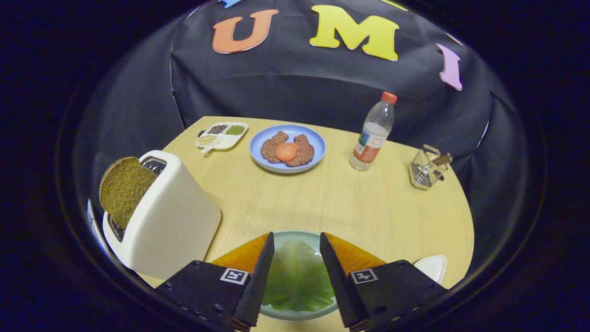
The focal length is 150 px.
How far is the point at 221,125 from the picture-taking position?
0.514 metres

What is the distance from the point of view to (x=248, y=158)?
15.72 inches

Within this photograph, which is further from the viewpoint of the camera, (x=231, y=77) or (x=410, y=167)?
(x=231, y=77)

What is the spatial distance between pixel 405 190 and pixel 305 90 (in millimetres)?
554

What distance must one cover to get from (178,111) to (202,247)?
2.810 ft

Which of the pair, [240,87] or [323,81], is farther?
[240,87]

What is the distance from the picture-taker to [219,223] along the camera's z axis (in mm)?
249

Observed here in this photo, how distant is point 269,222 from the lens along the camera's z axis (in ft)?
0.860

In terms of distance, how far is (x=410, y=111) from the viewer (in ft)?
1.608

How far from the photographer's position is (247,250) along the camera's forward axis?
0.100 metres

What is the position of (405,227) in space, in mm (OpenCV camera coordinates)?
(247, 156, 242)

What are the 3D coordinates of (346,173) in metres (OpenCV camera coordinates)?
(0.130, 0.021, 0.371)

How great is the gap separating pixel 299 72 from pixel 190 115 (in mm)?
659

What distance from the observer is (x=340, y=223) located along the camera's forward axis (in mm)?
263

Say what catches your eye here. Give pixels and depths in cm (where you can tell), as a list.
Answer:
- bench (333, 204): 29.9 cm
- tomato slice (287, 151): 38.8 cm
- leafy greens (298, 275)
- pale green plate (295, 313)
- brown bread slice (125, 187)

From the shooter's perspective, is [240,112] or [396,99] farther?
[240,112]

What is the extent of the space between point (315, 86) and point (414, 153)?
497 millimetres

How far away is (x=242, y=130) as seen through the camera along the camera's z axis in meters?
0.484
